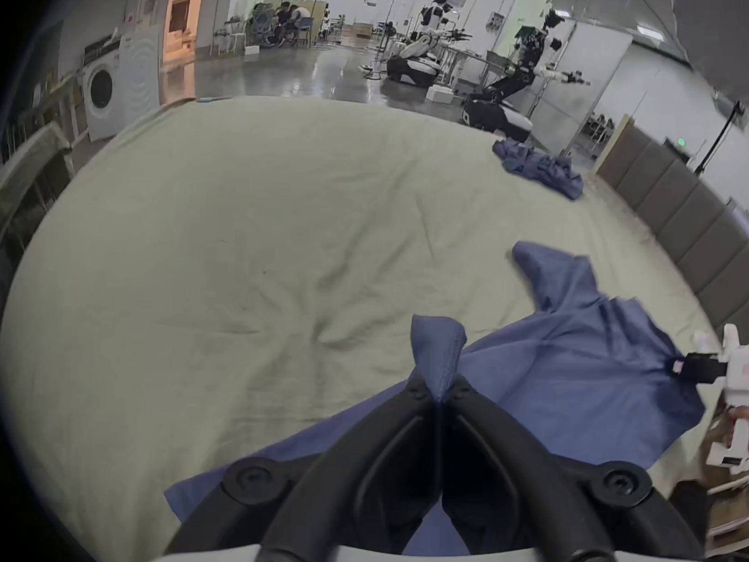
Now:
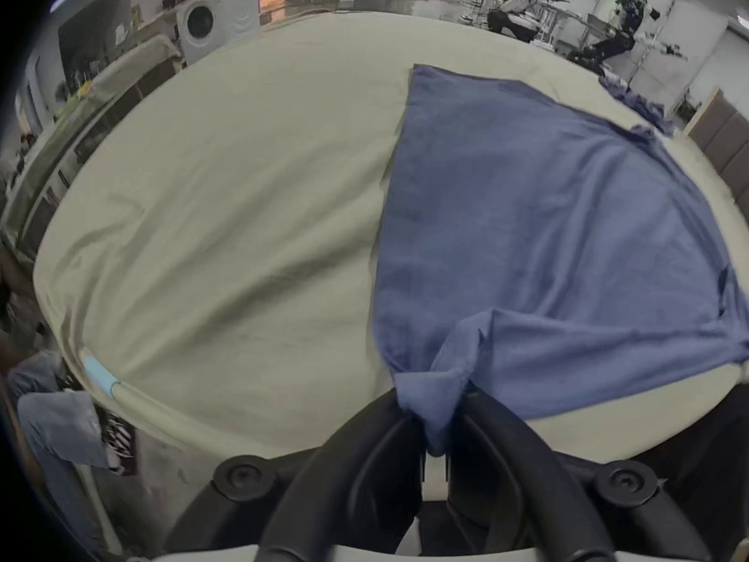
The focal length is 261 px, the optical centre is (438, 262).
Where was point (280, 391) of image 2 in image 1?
out of view
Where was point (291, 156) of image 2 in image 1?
out of view
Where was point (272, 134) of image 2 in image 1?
out of view
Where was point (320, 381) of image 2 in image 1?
out of view
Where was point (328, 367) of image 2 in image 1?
out of view
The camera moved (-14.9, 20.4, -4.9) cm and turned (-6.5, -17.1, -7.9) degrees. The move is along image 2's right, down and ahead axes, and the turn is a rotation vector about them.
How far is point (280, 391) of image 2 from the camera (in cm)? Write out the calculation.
Match in image 1: out of view, so can't triangulate
Depth ≈ 10.7 cm
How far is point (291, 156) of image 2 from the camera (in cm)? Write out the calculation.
Match in image 1: out of view, so can't triangulate
Depth ≈ 17.3 cm
